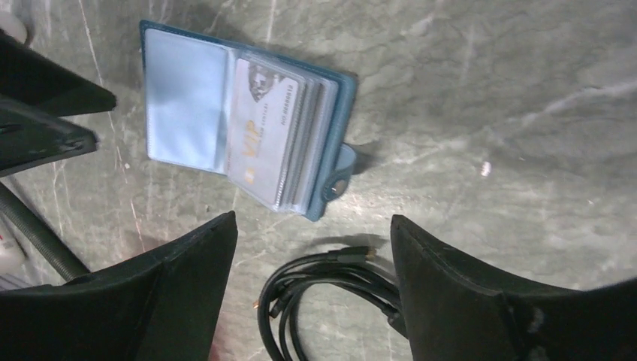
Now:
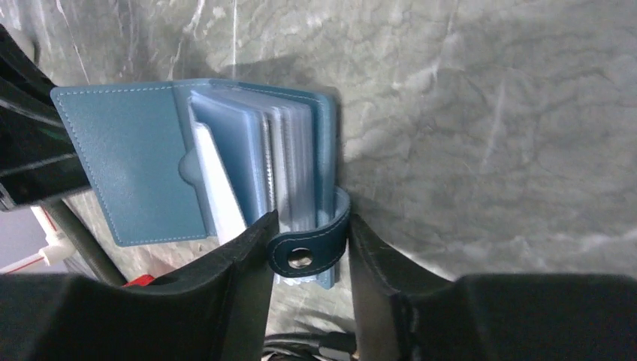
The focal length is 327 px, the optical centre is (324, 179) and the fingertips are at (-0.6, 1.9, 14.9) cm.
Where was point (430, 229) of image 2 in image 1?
[426, 134]
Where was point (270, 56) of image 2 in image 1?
[304, 20]
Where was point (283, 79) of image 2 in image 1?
[314, 37]
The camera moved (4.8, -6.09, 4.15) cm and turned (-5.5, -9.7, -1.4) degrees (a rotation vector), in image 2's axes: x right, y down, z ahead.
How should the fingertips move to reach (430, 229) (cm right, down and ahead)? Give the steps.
In image 1: (426, 134)
Lens distortion: small
Corrected for the turn = (426, 134) rotated by (5.5, 9.7, 1.4) degrees = (495, 100)
Disparity in y = 100 - 229 = -129 px
Pixels from centre = 100 - 179 = -79 px
Depth = (focal length * move down - pixels from centre * move ahead) / disparity = (327 * (-6.09) - (-79) * 4.15) / (-129) = (-1991.43 - (-327.85)) / (-129) = -1663.58 / (-129) = 12.9 cm
Right of the camera = (x - centre x) * depth / focal length = (430 - 324) * 12.9 / 327 = 4.2 cm
Down from the camera = (y - centre y) * depth / focal length = (229 - 179) * 12.9 / 327 = 2.0 cm
Offset = (right, down, depth) - fingertips = (4.2, 2.0, 12.9) - (-0.6, 1.9, 14.9) = (4.8, 0.1, -2.0) cm
Would closing now pinch that exact spot? maybe
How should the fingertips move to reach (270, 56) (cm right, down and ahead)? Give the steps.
In image 1: (304, 20)
Lens distortion: small
Corrected for the turn = (304, 20) rotated by (5.5, 9.7, 1.4) degrees = (365, -22)
Disparity in x = 365 - 270 = 95 px
Pixels from centre = 365 - 324 = 41 px
Depth = (focal length * move right - pixels from centre * move ahead) / disparity = (327 * 4.8 - 41 * 4.15) / 95 = (1569.6 - 170.15) / 95 = 1399.45 / 95 = 14.7 cm
Right of the camera = (x - centre x) * depth / focal length = (270 - 324) * 14.7 / 327 = -2.4 cm
Down from the camera = (y - centre y) * depth / focal length = (56 - 179) * 14.7 / 327 = -5.5 cm
Offset = (right, down, depth) - fingertips = (-2.4, -5.5, 14.7) - (-0.6, 1.9, 14.9) = (-1.8, -7.4, -0.2) cm
Would closing now pinch that exact spot? no
